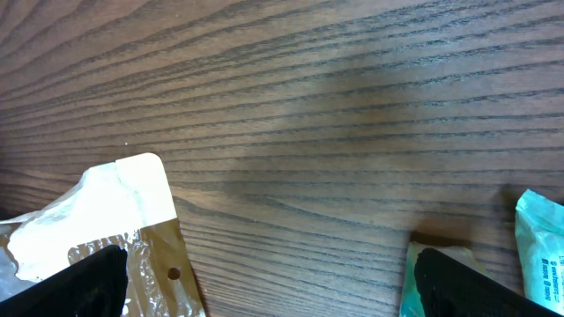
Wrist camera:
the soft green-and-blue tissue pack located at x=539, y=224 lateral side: right
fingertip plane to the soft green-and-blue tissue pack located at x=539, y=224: 1.0 cm
